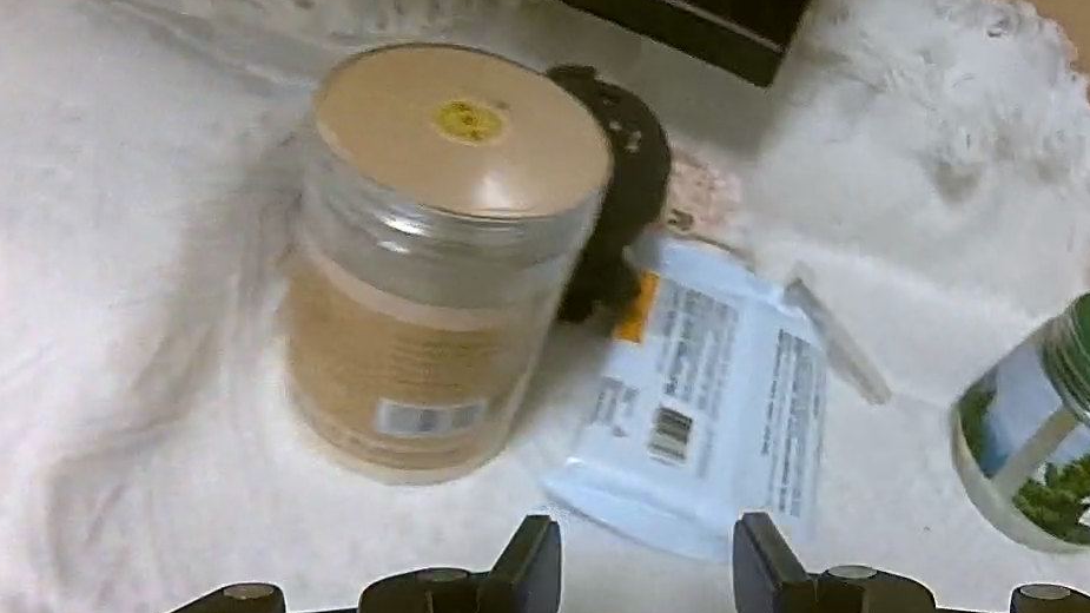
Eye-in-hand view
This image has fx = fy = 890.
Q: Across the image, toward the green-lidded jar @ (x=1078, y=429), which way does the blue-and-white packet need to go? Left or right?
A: right
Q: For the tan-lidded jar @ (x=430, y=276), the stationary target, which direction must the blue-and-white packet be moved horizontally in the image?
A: left
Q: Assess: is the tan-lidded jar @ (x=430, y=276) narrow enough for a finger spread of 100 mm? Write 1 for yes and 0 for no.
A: 1
